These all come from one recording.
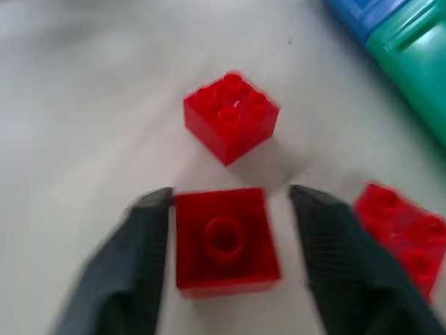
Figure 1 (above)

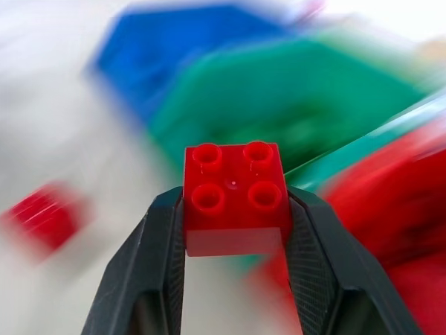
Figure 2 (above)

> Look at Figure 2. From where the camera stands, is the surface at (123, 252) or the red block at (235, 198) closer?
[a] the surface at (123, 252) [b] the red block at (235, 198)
a
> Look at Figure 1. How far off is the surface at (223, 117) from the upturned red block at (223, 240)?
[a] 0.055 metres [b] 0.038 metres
a
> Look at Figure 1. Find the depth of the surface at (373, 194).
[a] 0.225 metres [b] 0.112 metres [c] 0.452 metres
b
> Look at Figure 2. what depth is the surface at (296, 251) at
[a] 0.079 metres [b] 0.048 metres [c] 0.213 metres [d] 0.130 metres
a
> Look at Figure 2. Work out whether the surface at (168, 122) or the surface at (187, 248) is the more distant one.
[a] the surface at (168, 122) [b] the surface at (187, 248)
a
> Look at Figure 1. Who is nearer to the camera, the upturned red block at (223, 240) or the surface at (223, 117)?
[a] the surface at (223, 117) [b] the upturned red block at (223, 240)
b
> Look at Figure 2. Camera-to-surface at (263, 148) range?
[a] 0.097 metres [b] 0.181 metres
a
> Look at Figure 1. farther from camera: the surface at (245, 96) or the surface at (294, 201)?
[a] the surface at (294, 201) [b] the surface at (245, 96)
b
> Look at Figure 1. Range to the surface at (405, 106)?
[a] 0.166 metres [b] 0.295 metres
a
